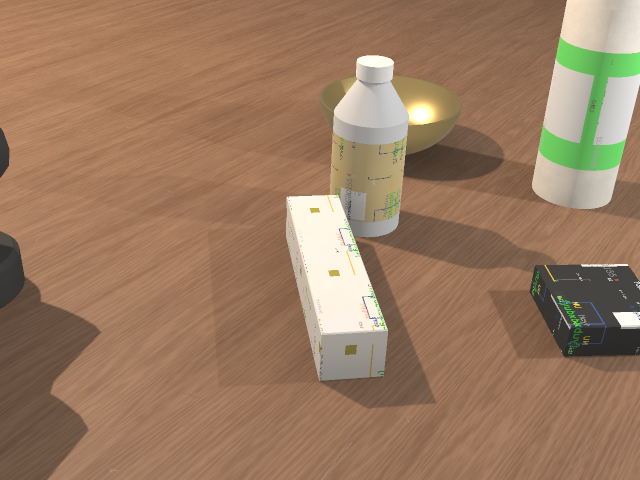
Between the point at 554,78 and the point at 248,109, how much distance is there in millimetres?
363

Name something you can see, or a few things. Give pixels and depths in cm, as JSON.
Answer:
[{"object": "box", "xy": [590, 307], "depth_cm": 58.2}]

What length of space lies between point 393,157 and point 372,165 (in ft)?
0.063

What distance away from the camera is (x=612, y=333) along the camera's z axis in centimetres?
56.7

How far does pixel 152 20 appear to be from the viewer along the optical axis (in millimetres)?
1246

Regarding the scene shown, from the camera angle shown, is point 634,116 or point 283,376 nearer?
point 283,376

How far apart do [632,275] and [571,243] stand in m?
0.096

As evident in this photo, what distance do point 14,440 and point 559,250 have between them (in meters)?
0.457

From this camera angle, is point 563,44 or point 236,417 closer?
point 236,417

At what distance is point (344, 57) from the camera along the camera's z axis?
3.701ft

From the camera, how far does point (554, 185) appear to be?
0.768m

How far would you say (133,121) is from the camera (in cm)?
90.7

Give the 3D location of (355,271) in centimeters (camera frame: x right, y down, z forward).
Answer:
(2.6, 2.3, 58.7)

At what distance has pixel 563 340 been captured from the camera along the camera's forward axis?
1.883ft

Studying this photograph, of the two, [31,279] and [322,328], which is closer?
[322,328]

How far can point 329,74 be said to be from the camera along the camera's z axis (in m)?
1.065

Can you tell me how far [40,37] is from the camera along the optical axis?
1.153m

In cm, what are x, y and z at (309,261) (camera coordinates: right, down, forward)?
(-0.8, 1.6, 59.6)
